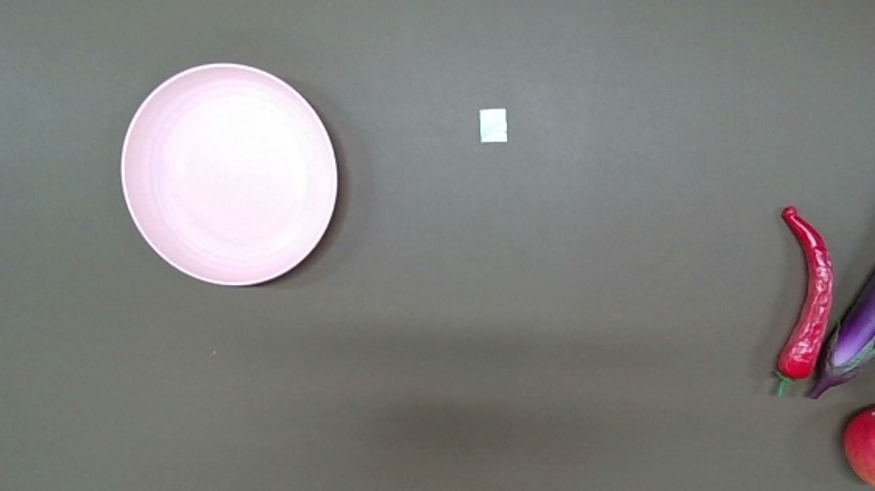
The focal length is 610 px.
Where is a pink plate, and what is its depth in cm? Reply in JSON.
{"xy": [230, 175], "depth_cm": 56.7}
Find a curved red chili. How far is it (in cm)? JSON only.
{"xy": [797, 360], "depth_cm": 55.0}
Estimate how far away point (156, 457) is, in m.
0.613
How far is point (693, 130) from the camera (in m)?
0.553
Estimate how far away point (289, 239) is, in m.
0.570
